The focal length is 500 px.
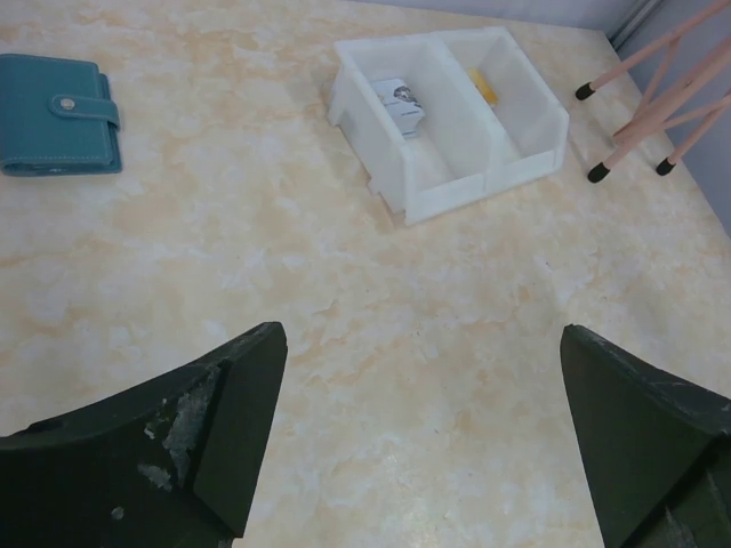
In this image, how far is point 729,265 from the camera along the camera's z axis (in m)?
0.66

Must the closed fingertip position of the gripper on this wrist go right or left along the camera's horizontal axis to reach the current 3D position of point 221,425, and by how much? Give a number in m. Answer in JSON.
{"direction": "left", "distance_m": 0.046}

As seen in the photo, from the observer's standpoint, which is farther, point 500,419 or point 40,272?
point 500,419

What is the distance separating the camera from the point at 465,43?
558 mm

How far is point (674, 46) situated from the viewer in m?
0.60

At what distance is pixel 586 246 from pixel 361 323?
1.034ft

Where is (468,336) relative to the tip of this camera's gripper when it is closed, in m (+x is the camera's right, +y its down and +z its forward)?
(0.084, 0.041, 0.323)

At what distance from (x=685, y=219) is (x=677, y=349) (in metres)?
0.23

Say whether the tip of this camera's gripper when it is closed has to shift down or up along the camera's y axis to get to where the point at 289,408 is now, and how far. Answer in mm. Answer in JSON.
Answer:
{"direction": "down", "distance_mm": 85}

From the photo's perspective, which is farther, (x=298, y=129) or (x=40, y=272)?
(x=298, y=129)

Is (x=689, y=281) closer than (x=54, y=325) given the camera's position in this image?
No

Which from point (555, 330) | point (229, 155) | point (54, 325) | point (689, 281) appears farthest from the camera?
point (689, 281)

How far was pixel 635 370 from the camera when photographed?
0.319 ft

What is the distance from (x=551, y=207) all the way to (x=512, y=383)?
241 millimetres

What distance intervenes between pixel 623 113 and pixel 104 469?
2.774 feet

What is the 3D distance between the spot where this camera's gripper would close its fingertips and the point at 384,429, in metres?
0.28

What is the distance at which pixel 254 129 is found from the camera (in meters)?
0.50

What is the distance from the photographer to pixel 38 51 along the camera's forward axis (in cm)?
45.9

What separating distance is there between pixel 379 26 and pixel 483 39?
14.0cm

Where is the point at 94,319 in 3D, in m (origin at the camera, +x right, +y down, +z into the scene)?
(-0.195, 0.033, 0.379)

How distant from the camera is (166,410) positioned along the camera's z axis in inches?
3.42

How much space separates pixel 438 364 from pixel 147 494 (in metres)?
0.38

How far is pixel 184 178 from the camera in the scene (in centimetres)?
45.1

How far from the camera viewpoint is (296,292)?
0.44 meters

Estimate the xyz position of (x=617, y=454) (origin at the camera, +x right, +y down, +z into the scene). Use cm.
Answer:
(5.3, 3.9, 9.9)

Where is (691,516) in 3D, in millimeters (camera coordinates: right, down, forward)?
(51, 38, 71)

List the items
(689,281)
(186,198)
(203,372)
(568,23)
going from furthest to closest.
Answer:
(568,23)
(689,281)
(186,198)
(203,372)
